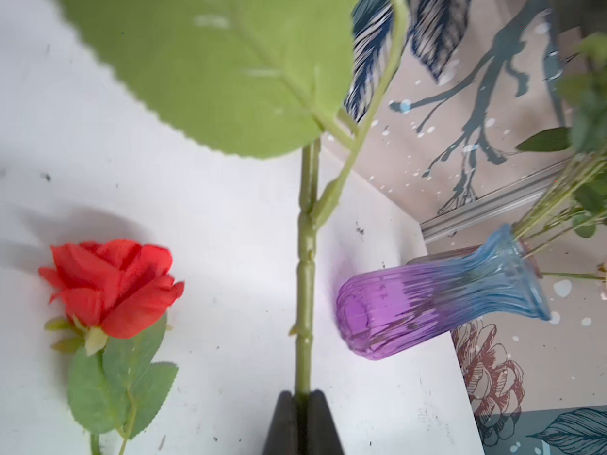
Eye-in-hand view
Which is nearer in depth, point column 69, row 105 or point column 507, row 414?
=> Point column 69, row 105.
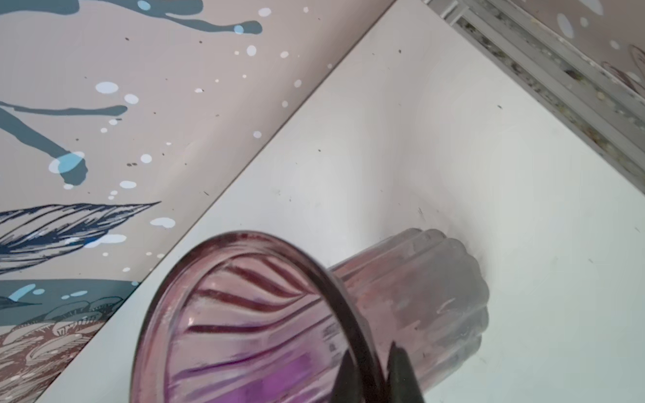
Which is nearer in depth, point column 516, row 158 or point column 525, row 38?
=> Point column 516, row 158.
